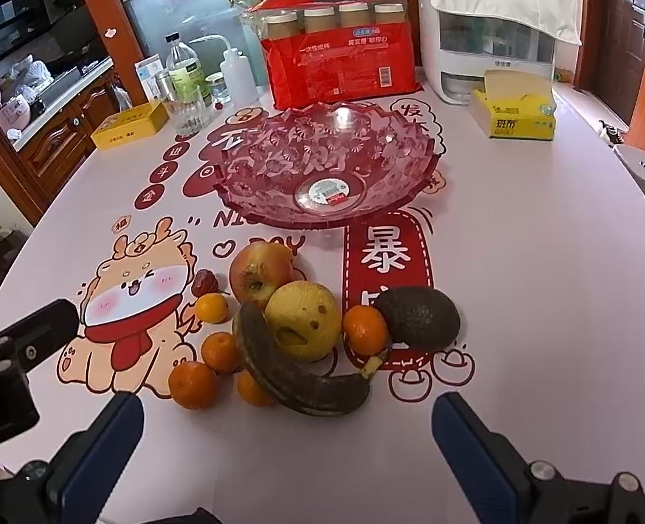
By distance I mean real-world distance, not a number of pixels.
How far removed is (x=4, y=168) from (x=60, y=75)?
75.3cm

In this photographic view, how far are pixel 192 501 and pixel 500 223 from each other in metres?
0.46

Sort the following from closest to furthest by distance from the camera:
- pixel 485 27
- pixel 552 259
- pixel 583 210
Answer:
1. pixel 552 259
2. pixel 583 210
3. pixel 485 27

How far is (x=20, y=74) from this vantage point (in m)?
1.12

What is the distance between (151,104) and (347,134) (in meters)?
0.52

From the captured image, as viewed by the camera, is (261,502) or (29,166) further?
(29,166)

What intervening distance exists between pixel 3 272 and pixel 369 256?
1575 millimetres

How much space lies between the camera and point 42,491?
5.0 centimetres

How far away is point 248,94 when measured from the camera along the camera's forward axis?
702 millimetres

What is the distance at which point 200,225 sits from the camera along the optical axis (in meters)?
0.47

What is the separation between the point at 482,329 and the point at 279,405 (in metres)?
0.21

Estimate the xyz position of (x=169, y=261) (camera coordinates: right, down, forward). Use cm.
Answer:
(-19.8, -0.3, 43.4)

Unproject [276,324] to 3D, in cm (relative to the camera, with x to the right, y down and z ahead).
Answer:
(-3.8, 5.1, 29.0)

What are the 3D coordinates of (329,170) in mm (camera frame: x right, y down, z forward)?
(11, -134, 510)

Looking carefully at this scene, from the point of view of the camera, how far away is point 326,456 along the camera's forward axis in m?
0.27

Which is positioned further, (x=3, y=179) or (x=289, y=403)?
(x=3, y=179)

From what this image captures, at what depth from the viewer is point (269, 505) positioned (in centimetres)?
24.1

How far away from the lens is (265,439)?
0.28 m

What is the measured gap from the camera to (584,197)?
426 millimetres

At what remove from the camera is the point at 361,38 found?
557 millimetres

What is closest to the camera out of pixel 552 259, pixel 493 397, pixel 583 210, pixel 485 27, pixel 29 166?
pixel 493 397

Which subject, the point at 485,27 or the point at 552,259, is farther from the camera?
the point at 485,27

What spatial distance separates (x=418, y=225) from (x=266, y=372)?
26.3cm
